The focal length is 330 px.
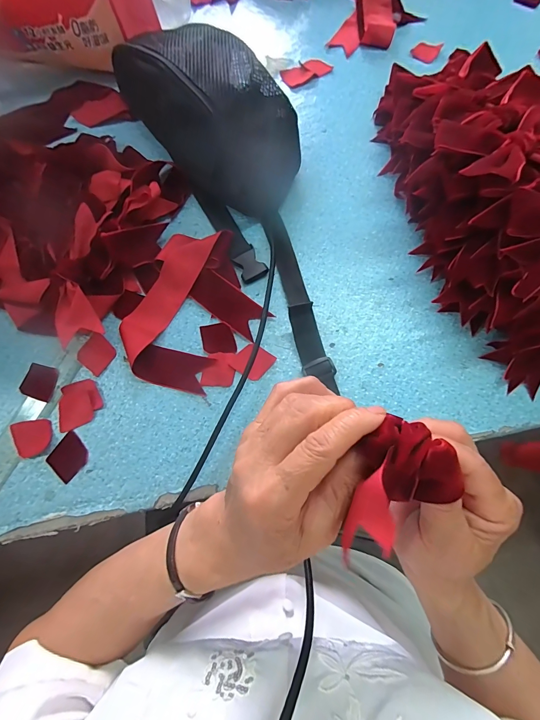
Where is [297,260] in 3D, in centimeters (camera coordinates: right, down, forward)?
(3.1, -11.1, 37.3)

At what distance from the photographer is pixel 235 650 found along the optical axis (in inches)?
8.86

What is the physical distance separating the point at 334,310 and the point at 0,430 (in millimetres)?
353

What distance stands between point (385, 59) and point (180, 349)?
19.22 inches

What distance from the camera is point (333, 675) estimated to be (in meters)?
0.210

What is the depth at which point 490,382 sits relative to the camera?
0.334 m

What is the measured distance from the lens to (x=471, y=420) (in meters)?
0.323

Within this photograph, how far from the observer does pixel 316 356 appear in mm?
341

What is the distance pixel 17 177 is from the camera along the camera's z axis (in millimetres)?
375

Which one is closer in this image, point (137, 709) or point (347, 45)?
point (137, 709)

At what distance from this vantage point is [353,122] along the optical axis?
1.418 ft

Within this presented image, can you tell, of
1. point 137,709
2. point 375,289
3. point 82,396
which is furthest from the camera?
point 375,289

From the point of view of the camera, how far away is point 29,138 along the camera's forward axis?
40.6 cm

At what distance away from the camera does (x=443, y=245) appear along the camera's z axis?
33.6 cm

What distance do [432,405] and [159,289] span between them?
306mm

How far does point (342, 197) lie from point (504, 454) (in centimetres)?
100.1

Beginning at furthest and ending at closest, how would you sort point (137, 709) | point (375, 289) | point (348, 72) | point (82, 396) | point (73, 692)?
point (348, 72), point (375, 289), point (82, 396), point (73, 692), point (137, 709)

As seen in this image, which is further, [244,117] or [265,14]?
[265,14]

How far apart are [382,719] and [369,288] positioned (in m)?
0.332

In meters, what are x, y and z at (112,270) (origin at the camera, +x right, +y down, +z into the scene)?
(-0.168, -0.095, 0.357)

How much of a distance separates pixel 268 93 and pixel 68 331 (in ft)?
1.081

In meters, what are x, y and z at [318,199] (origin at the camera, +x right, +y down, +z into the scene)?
(0.058, -0.190, 0.398)
